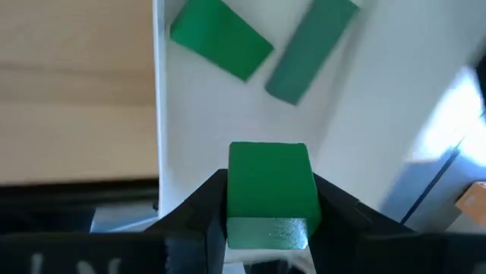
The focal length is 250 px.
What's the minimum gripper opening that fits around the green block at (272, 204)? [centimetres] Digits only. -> 2.9
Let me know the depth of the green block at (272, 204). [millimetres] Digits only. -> 77
